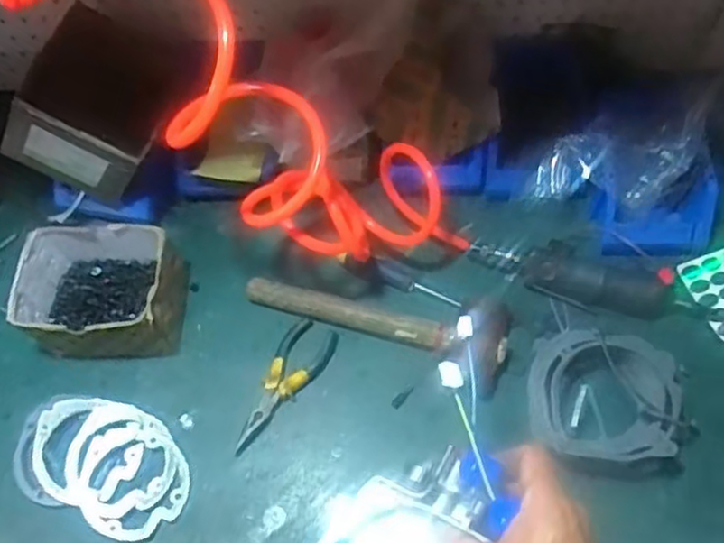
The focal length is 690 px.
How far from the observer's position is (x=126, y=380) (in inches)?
29.13

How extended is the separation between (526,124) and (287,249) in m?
0.306

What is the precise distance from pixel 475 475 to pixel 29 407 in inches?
19.80

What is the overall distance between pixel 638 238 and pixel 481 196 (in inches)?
7.28

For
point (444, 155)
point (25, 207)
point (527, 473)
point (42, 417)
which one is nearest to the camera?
point (527, 473)

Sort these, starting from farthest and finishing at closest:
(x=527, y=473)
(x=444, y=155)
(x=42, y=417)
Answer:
1. (x=444, y=155)
2. (x=42, y=417)
3. (x=527, y=473)

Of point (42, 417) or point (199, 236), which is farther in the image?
point (199, 236)

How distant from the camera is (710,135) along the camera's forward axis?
0.709 m

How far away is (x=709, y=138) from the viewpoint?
27.93 inches

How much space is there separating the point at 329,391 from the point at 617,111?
17.25 inches

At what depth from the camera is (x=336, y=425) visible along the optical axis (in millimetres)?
708

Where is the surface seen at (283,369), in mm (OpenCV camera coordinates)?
(-83, 103, 721)

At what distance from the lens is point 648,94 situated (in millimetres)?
752

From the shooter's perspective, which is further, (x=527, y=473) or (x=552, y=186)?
(x=552, y=186)

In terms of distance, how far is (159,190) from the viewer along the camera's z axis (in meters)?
0.789

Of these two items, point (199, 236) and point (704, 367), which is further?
point (199, 236)

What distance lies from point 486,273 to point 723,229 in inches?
10.69

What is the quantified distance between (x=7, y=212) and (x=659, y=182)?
0.762m

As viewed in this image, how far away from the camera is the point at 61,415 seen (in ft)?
2.275

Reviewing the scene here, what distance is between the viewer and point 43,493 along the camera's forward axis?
68.5 cm

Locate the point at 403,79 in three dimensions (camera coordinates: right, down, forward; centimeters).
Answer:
(4.1, -19.3, 69.1)

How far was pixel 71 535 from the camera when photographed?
673 millimetres

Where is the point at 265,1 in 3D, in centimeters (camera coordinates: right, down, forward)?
(-10.8, -30.3, 76.9)
